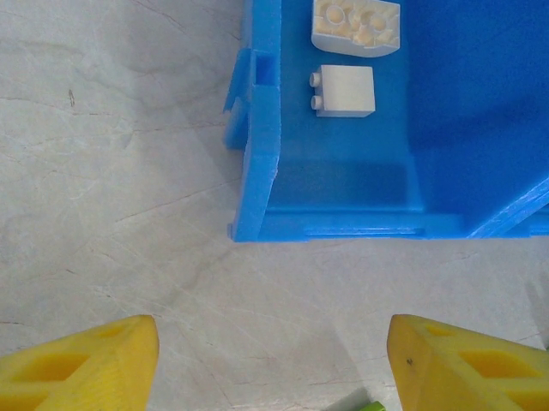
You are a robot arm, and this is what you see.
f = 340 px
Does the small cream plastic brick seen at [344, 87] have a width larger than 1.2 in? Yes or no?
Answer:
yes
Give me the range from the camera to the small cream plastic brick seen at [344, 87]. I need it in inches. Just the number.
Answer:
9.0
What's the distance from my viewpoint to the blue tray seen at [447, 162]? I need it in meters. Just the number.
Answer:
0.218
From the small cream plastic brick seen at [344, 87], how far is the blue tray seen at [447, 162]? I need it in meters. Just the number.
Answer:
0.084
